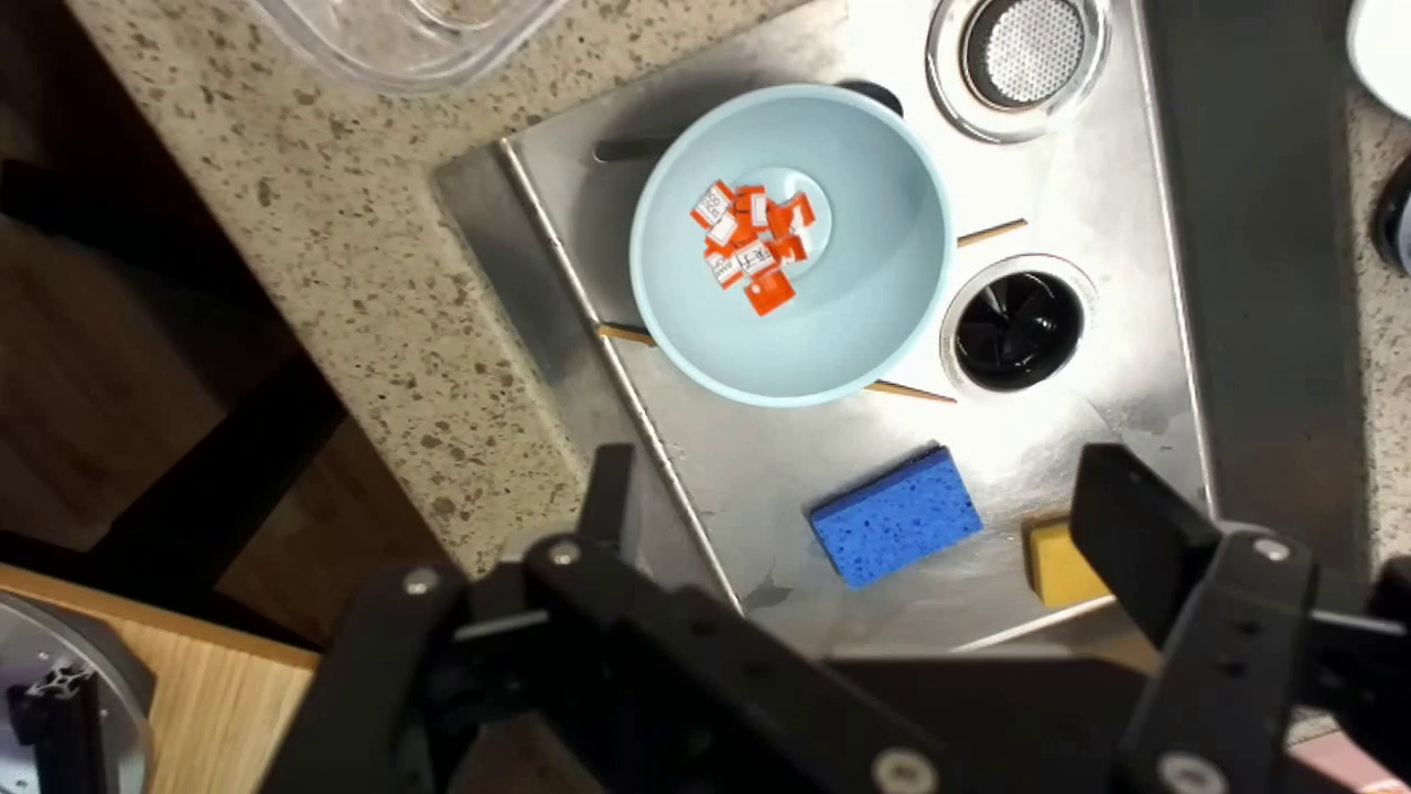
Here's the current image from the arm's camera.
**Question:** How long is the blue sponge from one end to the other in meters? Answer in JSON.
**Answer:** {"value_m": 0.116}

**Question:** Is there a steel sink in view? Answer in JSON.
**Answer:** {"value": true}

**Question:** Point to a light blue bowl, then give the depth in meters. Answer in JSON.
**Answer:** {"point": [871, 254], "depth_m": 0.501}

